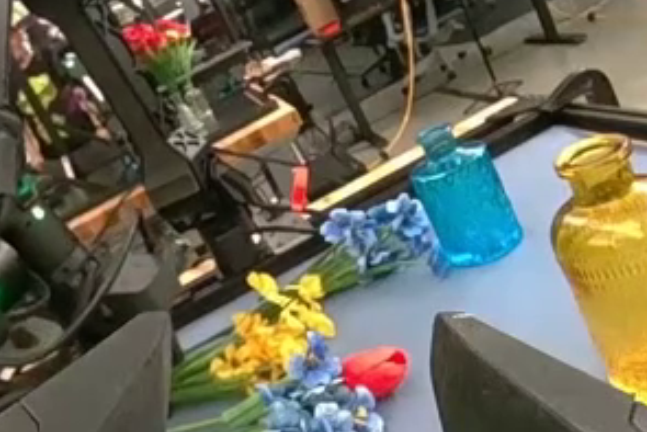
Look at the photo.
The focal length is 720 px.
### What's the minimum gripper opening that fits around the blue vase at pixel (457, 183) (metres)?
about 0.061 metres

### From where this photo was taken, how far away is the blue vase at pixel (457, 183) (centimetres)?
about 54.2 centimetres

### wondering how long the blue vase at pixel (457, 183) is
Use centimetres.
about 11.4 centimetres

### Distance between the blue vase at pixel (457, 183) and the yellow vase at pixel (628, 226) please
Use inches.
about 9.2 inches

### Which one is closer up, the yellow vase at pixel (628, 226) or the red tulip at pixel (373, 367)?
the yellow vase

